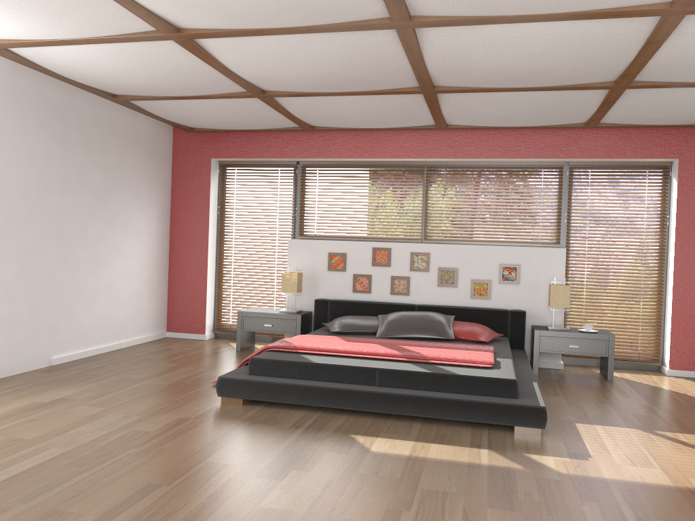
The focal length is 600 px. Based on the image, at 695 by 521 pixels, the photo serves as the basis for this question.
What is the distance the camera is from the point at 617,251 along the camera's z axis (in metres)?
6.11

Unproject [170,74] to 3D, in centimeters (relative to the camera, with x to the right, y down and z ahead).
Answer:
(-129, -136, 439)

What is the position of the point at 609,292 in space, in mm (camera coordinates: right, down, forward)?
(2667, 328, 6120)

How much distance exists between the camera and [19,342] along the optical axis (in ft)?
16.0

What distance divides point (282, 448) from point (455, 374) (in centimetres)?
128

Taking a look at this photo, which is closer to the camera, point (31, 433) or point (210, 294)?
point (31, 433)

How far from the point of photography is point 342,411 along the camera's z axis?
410cm

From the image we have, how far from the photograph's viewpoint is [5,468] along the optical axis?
2.86 m

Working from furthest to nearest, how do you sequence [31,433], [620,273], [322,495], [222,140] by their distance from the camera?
[222,140] → [620,273] → [31,433] → [322,495]

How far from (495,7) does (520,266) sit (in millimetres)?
3448

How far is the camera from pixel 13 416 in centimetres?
369

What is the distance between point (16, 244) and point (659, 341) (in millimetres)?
5952

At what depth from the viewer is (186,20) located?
3419 mm

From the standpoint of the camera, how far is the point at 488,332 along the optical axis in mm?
5497

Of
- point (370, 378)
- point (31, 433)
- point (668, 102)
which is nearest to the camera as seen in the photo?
point (31, 433)

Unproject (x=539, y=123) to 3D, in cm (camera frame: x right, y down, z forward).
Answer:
(178, -127, 558)

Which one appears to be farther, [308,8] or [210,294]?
[210,294]

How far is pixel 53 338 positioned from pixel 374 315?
119 inches

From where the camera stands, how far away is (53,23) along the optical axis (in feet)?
11.3

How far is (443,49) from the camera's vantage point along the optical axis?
3.71 metres

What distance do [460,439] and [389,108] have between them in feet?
9.58

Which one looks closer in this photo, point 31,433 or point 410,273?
point 31,433

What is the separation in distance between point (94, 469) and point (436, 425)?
79.9 inches
